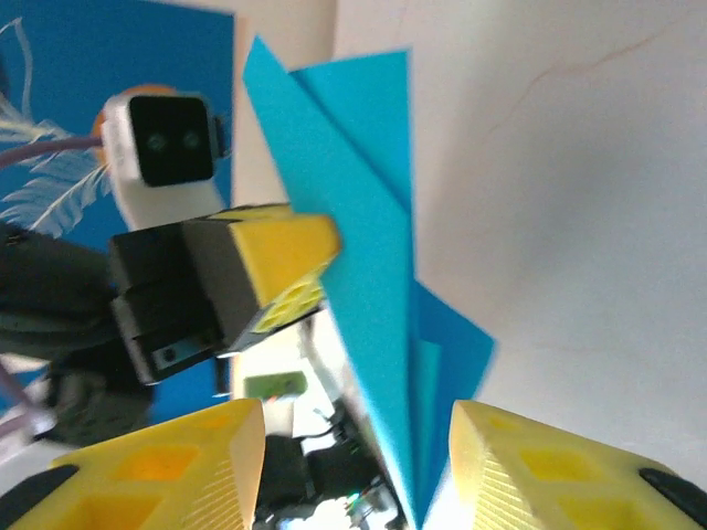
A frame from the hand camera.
viewer distance to the spot at [507, 257]: 30 cm
the spot at [647, 67] to the spot at [323, 69] dist: 16 cm
the spot at [119, 360]/the spot at [647, 67] farther from lens: the spot at [119, 360]
the spot at [405, 256] distance from viewpoint: 15 cm
Euclidean the spot at [119, 360]–the spot at [440, 211]: 27 cm
the spot at [672, 358] ↔ the spot at [507, 257] distance: 12 cm
